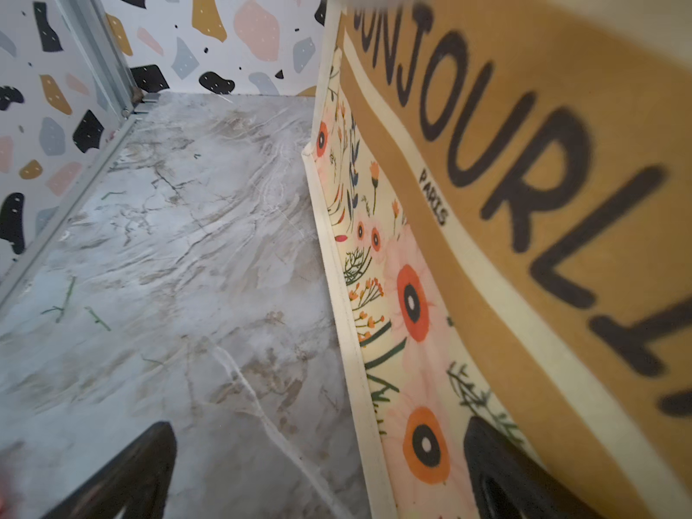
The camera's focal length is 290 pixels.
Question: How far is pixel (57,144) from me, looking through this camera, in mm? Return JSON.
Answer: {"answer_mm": 302}

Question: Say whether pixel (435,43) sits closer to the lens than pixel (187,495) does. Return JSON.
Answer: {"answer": true}

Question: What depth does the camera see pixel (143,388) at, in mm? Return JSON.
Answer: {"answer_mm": 158}

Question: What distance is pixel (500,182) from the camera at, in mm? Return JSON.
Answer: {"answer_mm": 77}

